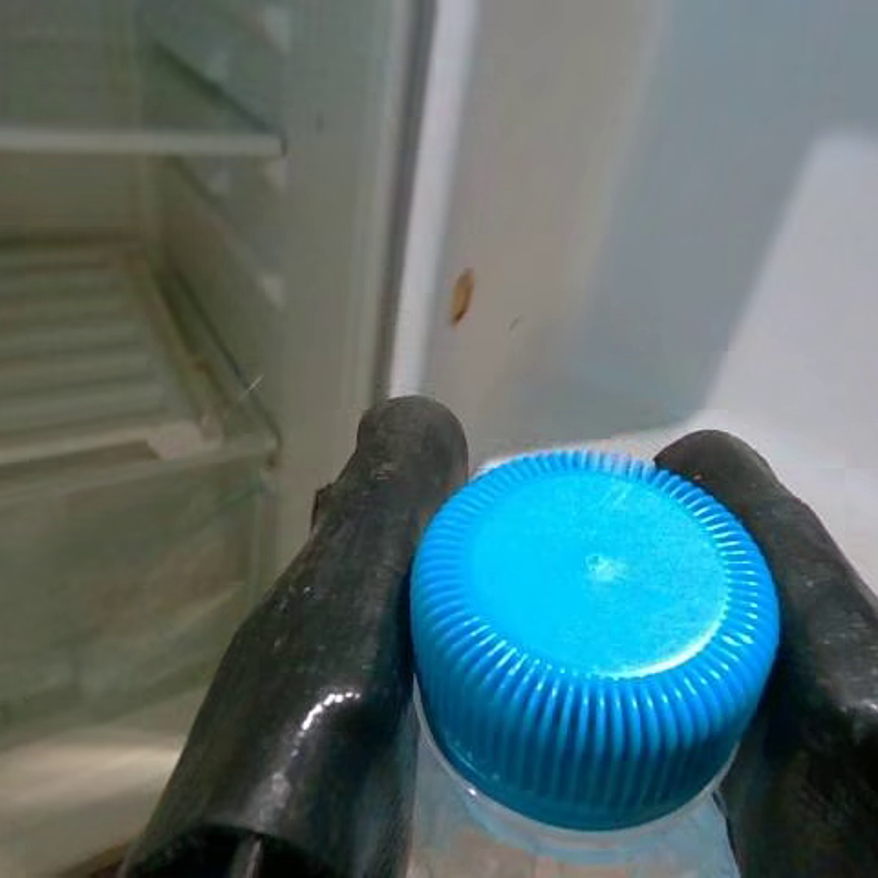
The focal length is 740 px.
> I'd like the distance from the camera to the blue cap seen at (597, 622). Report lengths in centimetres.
6.2 cm.
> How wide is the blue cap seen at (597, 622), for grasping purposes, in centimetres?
3.2 cm.
